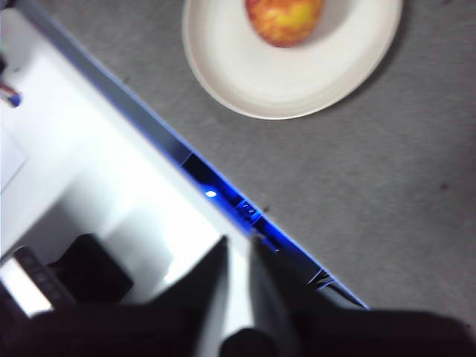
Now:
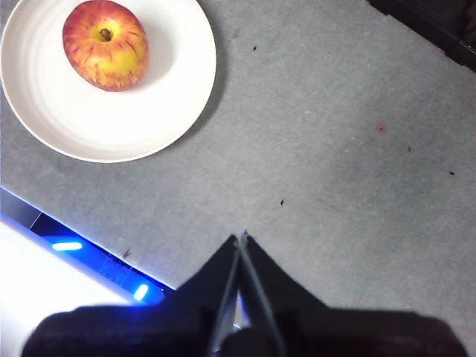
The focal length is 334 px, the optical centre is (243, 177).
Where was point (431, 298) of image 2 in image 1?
out of view
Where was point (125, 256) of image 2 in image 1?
[264, 211]
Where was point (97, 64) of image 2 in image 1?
[273, 17]
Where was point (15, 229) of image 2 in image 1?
[178, 168]
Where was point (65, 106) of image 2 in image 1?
[232, 61]
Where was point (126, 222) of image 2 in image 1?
[270, 178]
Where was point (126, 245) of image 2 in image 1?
[267, 201]
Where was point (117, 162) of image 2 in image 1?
[270, 119]
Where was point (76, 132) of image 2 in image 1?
[238, 87]
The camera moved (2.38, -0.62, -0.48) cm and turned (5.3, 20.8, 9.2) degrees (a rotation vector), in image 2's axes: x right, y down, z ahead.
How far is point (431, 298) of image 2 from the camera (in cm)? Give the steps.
Match in image 1: out of view, so can't triangulate
Estimated depth ≈ 35.1 cm
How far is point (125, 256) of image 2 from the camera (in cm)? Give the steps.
Match in image 1: (264, 211)
Lens distortion: small
Without the rotation = (264, 211) rotated by (-5.3, -20.8, -9.2) degrees = (148, 251)
Shift in x = 148 − 125 = 23 px
Pixels from centre = 148 − 243 = -95 px
Depth = (focal length × move right − pixels from centre × move ahead) / shift = (334 × 2.38 − (-95) × (-0.48)) / 23 = (794.92 − 45.6) / 23 = 749.32 / 23 = 32.6 cm
